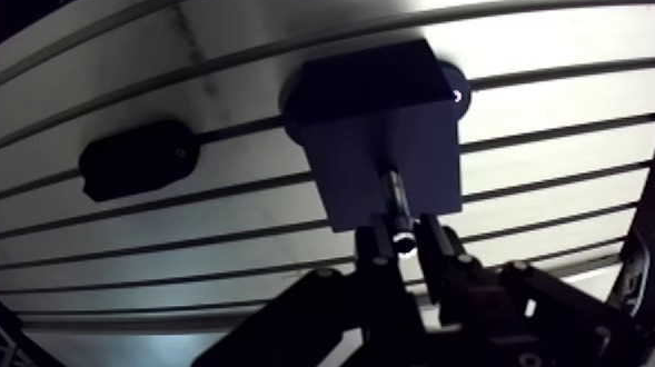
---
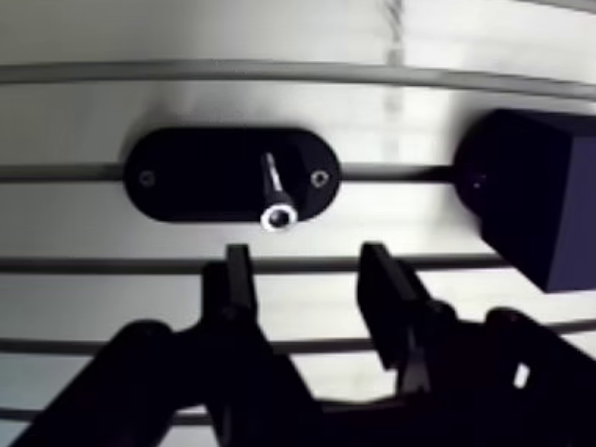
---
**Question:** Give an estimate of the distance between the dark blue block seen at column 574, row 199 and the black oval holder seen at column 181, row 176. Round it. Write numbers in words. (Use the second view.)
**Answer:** Eighteen centimetres

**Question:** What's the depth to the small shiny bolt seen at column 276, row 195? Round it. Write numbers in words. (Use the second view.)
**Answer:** Twenty-five centimetres

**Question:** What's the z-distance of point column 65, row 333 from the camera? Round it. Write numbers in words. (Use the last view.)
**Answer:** Thirty-one centimetres

